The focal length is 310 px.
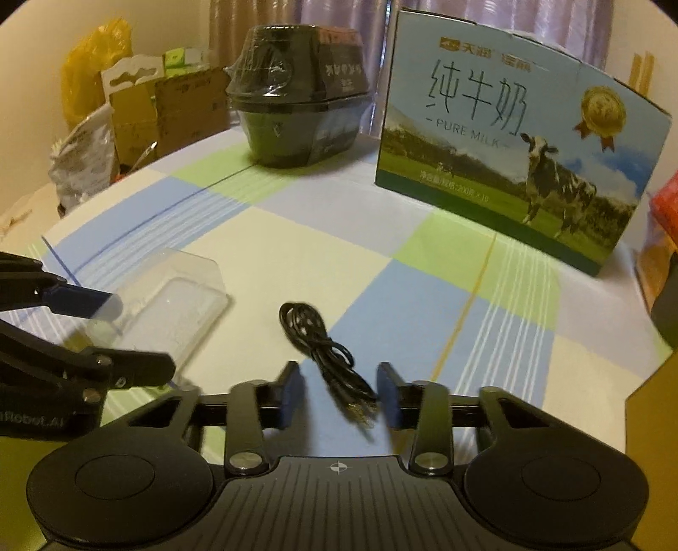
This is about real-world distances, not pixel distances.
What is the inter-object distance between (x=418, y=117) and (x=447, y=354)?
21.9 centimetres

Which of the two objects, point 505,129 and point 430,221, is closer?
point 505,129

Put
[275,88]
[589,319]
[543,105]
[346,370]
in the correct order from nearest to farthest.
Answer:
1. [346,370]
2. [543,105]
3. [589,319]
4. [275,88]

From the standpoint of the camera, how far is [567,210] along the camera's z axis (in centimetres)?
23.7

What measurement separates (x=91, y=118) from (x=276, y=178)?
0.832m

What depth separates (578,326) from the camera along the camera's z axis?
0.210 meters

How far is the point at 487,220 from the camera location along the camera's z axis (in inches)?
11.49

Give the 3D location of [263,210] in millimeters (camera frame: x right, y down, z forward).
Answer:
(-70, -77, 284)

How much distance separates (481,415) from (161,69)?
60.78 inches

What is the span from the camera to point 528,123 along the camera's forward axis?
212 mm

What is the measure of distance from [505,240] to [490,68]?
168 millimetres

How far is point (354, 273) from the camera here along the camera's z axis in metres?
0.233

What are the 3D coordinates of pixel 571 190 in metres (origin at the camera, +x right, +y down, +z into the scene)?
(0.215, -0.095, 0.224)

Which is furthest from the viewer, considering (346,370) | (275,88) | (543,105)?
(275,88)

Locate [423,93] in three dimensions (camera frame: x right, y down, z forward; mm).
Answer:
(79, -184, 244)

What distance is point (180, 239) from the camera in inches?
9.73

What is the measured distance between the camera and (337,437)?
0.146m

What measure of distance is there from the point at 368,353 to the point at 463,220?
196 mm

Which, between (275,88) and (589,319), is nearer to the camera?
(589,319)

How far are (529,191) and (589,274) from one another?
0.373 feet

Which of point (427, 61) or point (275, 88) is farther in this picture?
point (275, 88)

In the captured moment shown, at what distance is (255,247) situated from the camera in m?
0.245

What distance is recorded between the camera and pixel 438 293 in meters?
0.223
